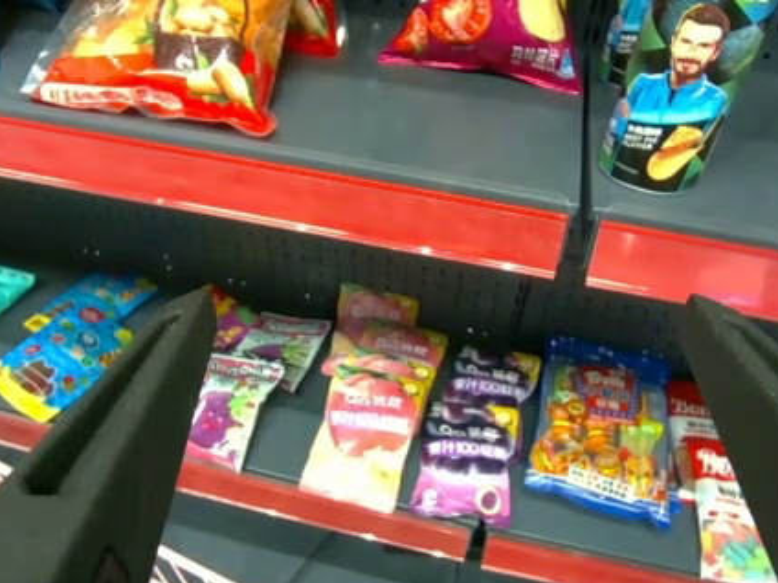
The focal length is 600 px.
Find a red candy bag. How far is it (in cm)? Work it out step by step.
Position in the image: (173, 57)
Opposite edges: (65, 43), (276, 68)
Size in pixels = sqrt((276 - 65)^2 + (68 - 43)^2) = 212 px
Real size: about 15.3 cm
Depth = focal length * real size / size in pixels = 600 * 15.3 / 212 = 43.3 cm
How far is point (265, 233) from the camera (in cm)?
79.4
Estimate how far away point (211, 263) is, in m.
0.850
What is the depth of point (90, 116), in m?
0.409
